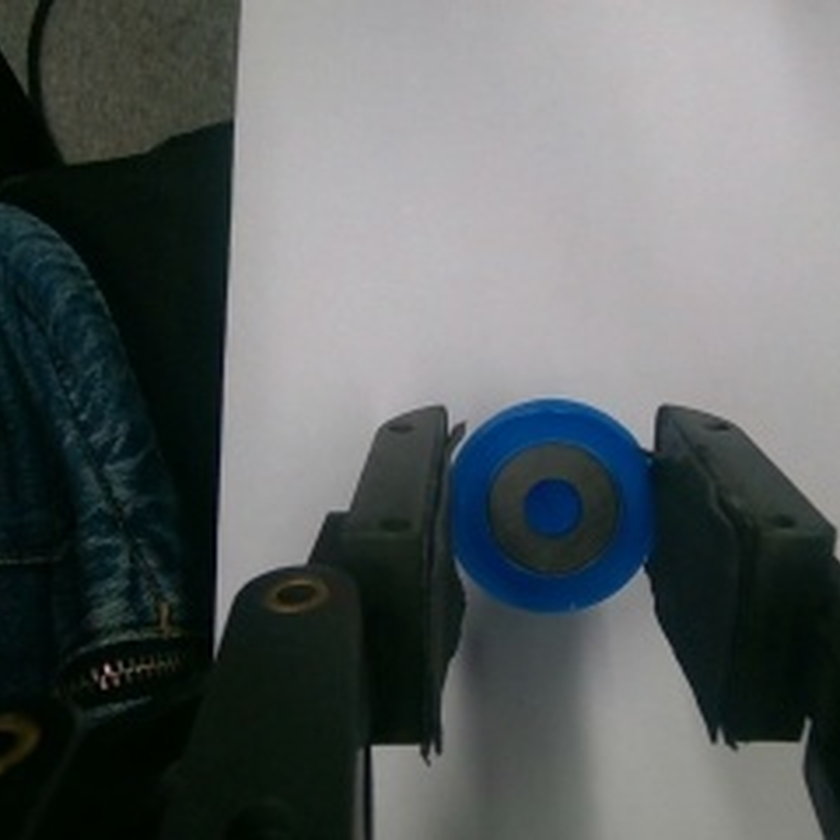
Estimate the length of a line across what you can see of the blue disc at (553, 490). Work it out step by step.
Real size ≈ 2.6 cm
Opposite edges: (553, 400), (553, 610)
Apparent size = 610 - 400 = 210 px
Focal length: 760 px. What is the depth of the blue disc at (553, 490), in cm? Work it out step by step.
Distance = focal length × real size / apparent size = 760 × 2.6 / 210 = 9.4 cm
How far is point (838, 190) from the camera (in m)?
0.14
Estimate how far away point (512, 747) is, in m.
0.12
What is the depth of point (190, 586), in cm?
19.0
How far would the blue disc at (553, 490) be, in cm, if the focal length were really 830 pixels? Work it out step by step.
Distance = focal length × real size / apparent size = 830 × 2.6 / 210 = 10.3 cm
